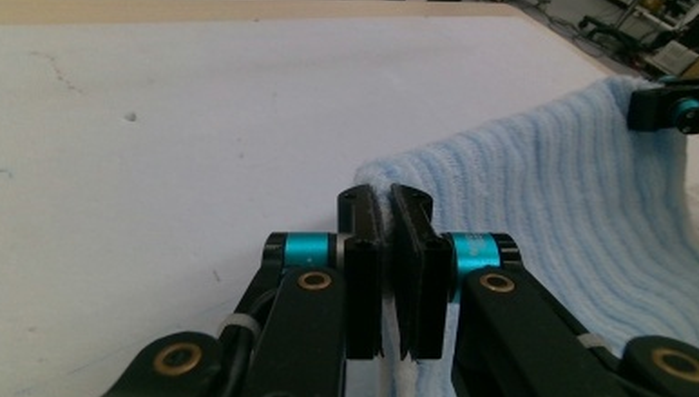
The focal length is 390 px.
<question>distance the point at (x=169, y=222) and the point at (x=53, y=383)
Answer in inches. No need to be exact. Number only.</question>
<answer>3</answer>
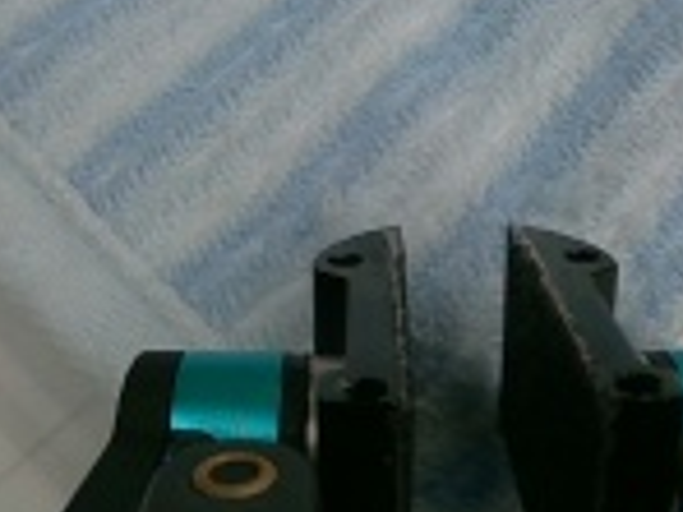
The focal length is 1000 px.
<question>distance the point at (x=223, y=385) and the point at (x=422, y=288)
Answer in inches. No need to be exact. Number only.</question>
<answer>1</answer>
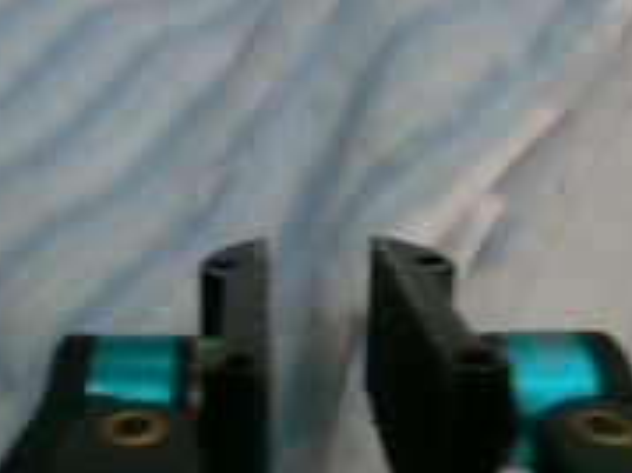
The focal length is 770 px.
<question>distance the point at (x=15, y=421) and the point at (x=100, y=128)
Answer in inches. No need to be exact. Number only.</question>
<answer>3</answer>
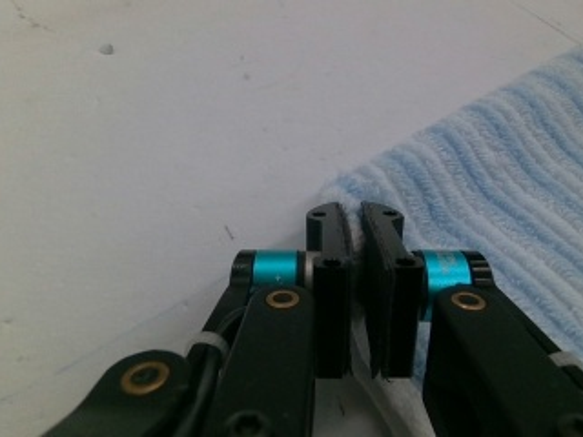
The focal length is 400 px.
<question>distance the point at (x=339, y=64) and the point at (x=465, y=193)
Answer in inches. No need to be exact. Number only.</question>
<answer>3</answer>
